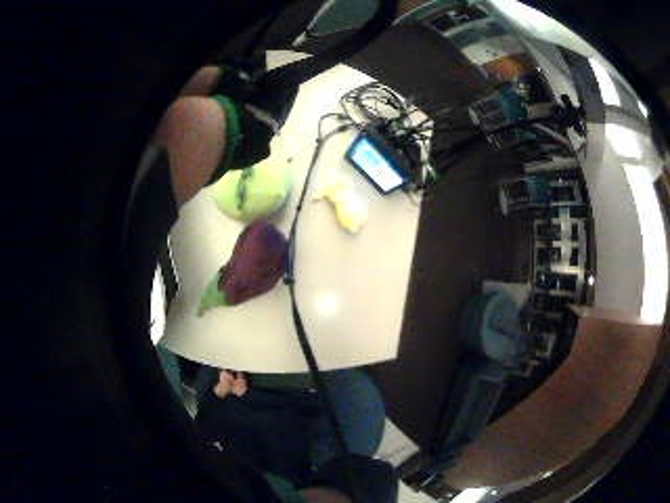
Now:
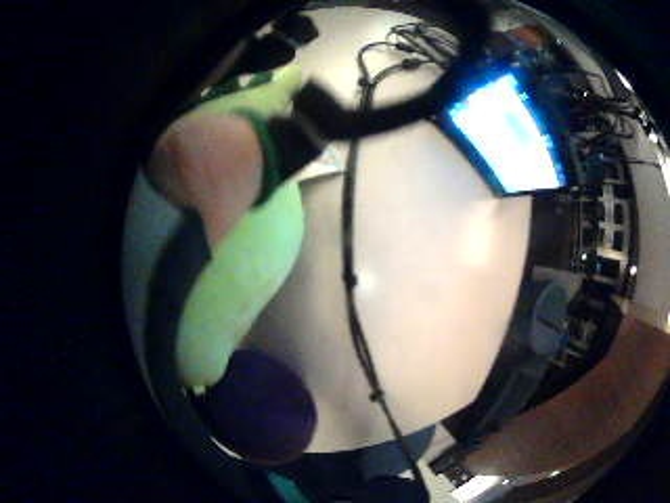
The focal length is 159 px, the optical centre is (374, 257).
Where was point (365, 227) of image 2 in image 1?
[307, 198]
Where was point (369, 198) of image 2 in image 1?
[310, 188]
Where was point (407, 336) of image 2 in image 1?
[322, 254]
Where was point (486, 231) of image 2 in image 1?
[373, 211]
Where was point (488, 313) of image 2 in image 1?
[381, 261]
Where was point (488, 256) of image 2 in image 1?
[375, 225]
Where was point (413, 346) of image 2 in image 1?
[326, 263]
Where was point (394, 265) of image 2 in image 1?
[317, 215]
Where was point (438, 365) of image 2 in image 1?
[345, 288]
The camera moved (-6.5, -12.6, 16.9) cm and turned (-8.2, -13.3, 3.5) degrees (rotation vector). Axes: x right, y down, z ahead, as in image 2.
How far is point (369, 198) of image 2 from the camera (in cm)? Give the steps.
Same point in image 1: (310, 188)
Lens distortion: too large to triangulate
Depth ≈ 11.5 cm
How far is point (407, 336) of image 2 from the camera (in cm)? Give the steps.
Same point in image 1: (322, 254)
Lens distortion: too large to triangulate
Depth ≈ 14.9 cm
